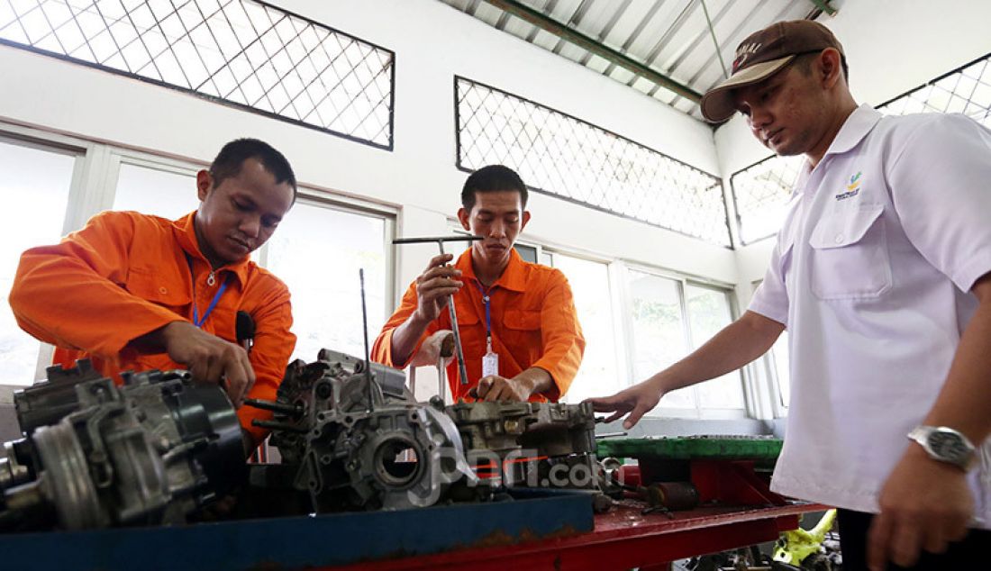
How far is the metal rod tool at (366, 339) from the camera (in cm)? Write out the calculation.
Opposite edges: (359, 268), (371, 409)
Real size across the line of sight ~ 24.2 cm
Apparent size = sqrt((371 - 359)**2 + (409 - 268)**2) = 142 px
Focal length ~ 510 px
Depth = focal length * real size / apparent size = 510 * 24.2 / 142 = 86.9 cm
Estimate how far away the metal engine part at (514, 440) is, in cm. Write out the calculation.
Opposite edges: (448, 415), (595, 417)
Real size across the line of sight ~ 29.3 cm
Apparent size = sqrt((595 - 448)**2 + (417 - 415)**2) = 147 px
Depth = focal length * real size / apparent size = 510 * 29.3 / 147 = 101.7 cm
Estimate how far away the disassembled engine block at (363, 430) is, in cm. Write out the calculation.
Opposite edges: (257, 424), (455, 424)
Real size across the line of sight ~ 29.3 cm
Apparent size = 455 - 257 = 198 px
Depth = focal length * real size / apparent size = 510 * 29.3 / 198 = 75.5 cm
